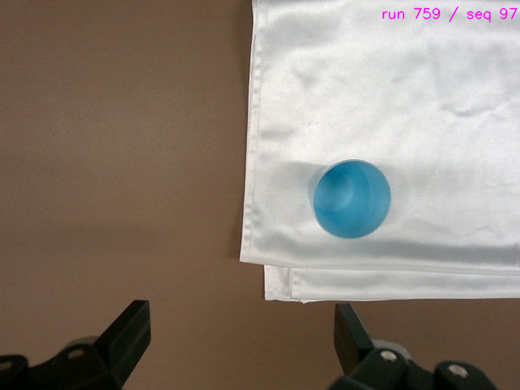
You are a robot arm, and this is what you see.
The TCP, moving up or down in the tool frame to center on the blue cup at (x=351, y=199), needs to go 4.2 centimeters up.
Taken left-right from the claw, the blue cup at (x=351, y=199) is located 11.6 centimeters to the right.
